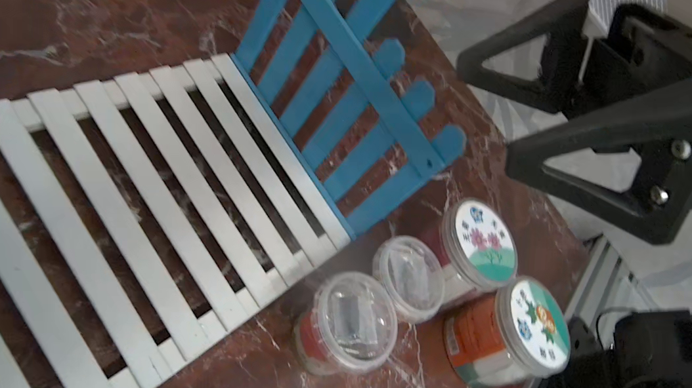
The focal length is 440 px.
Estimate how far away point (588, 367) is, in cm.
47.5
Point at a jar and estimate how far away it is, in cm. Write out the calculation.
Position in the image: (509, 331)
Edge pixels: (453, 366), (562, 314)
Size in the image = sqrt((562 - 453)^2 + (366 - 314)^2) = 121 px
True size ≈ 11.4 cm
Depth = focal length * true size / size in the image = 440 * 11.4 / 121 = 41.5 cm
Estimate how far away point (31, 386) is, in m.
0.252
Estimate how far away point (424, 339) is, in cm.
43.5
